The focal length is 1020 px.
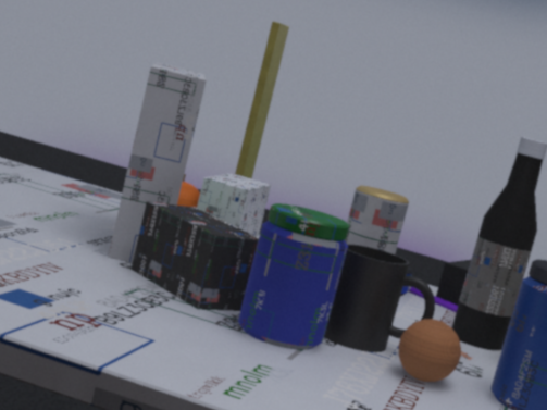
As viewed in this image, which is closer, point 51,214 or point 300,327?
point 300,327

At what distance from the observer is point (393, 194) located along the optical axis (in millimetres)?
1381

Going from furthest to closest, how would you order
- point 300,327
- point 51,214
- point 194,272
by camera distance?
1. point 51,214
2. point 194,272
3. point 300,327

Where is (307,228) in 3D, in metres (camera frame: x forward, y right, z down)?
(0.898, 0.030, 0.021)

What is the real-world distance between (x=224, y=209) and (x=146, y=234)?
289mm

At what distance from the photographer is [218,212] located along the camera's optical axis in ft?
4.375

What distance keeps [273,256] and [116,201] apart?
57.7cm

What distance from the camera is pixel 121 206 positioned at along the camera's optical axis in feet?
3.564

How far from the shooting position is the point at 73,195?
1405mm

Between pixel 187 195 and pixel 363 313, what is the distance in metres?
0.444

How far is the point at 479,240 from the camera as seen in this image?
111.1 cm

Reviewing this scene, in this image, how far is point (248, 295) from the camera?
929 millimetres

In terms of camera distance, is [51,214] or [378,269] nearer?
[378,269]

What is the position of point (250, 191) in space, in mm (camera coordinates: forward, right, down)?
(1335, -30, -17)

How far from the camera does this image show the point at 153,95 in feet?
3.512

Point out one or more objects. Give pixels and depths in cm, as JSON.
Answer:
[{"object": "can", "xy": [376, 219], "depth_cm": 134.2}, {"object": "box", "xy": [235, 200], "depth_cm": 132.6}]

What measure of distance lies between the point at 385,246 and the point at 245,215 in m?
0.190

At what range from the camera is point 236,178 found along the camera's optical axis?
1403mm
